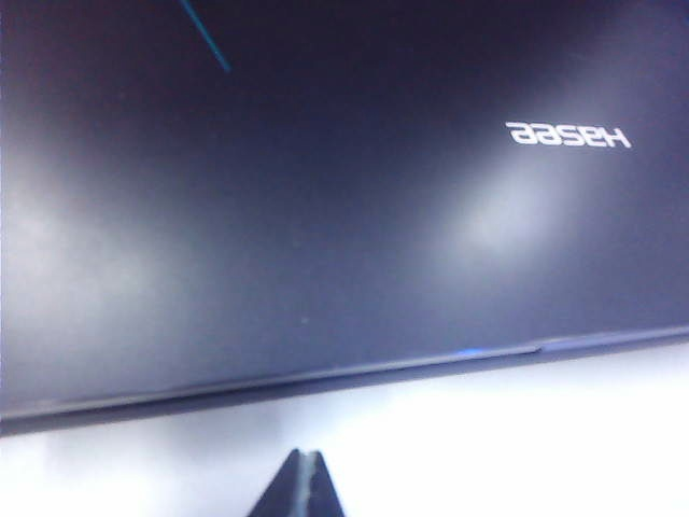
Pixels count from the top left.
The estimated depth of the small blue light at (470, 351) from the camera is 108 mm.
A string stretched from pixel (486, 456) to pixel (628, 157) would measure 108 mm.
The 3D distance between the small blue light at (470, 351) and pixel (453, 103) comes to 84 mm.
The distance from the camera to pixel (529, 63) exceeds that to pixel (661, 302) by 48 mm.
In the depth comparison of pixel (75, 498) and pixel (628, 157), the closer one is pixel (75, 498).
